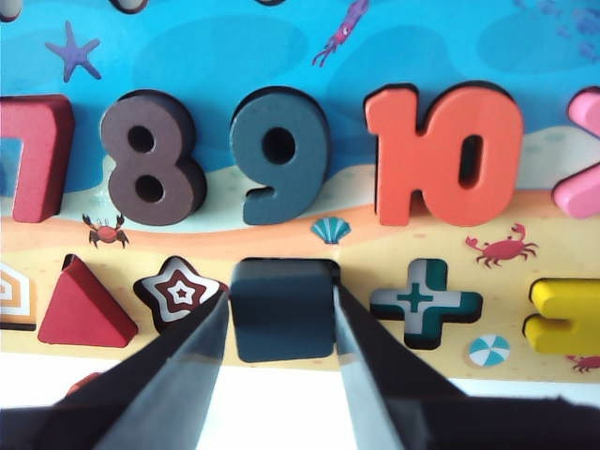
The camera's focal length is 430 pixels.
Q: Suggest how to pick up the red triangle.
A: Grip its sides and lift straight up.
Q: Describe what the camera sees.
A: A colourful puzzle board with a sea and beach design lies on a white surface, holding chunky numbers such as 8, 9 and 10. Below the numbers is a row of shapes, including a red triangle and a dark block near the gripper's fingers. Crabs, a shell, a starfish and a squid are printed on the board.
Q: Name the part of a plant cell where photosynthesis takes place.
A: The chloroplast
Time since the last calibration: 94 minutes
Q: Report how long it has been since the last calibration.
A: It has been 94 minutes since the last calibration.
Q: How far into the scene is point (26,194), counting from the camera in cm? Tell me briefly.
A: From the viewpoint of this photo, point (26,194) is 15.4 cm away.
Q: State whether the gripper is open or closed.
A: The gripper is partly closed, with its fingers on either side of the dark block.
